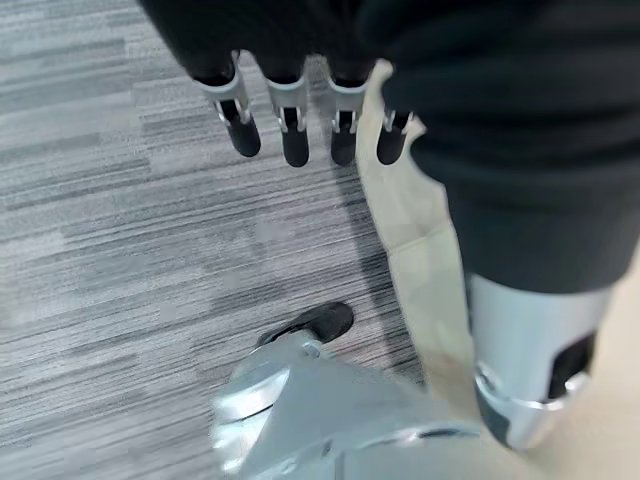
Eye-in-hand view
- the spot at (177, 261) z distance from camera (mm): 613
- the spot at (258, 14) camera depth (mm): 65
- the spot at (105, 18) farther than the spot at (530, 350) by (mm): 581
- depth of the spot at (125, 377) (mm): 577
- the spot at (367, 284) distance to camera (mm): 658
